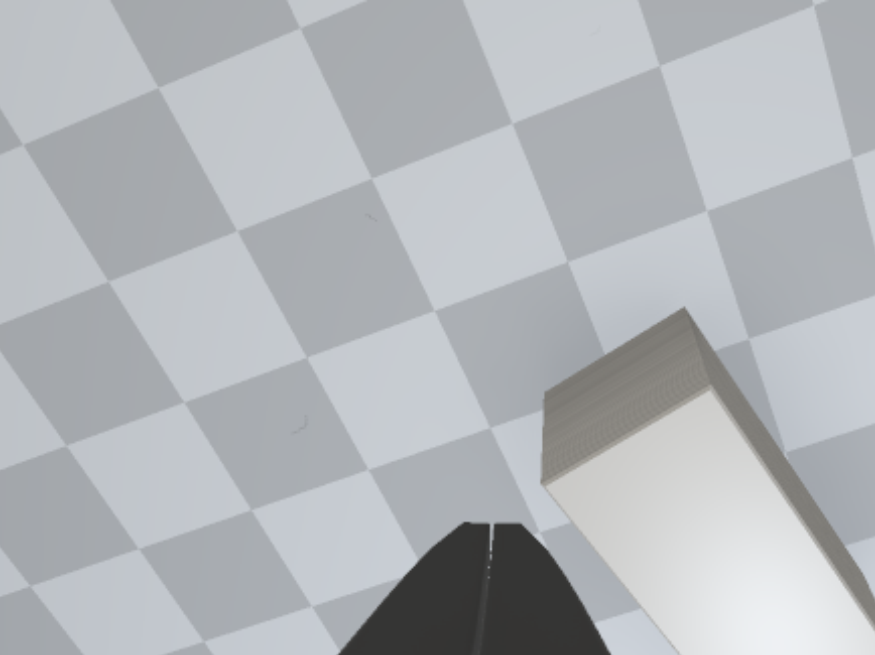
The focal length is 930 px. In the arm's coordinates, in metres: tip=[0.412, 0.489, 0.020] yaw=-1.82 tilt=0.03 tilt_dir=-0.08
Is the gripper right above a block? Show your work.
Block: at (716, 533)
Spot straight below the gripper: (518, 311)
Error right in the image ≈ 0.052 m
Error up in the image ≈ -0.038 m
Image right, in the arm's axes = (cos(yaw), sin(yaw)) = (cos(-1.82), sin(-1.82)) = (-0.247, -0.969)
Image up, in the arm's axes = (-sin(yaw), cos(yaw)) = (0.969, -0.247)
Move = error right · image right + error up · image up = 0.052 · (-0.247, -0.969) + (-0.038) · (0.969, -0.247) = (-0.050, -0.041) m
Target = tip + move = (0.412, 0.489) + (-0.050, -0.041) = (0.362, 0.448) m
Length of the move = √((-0.050)² + (-0.041)²) = 0.065 m
Lined up (within 0.02 m)? 0.065 ≥ 0.02, so no
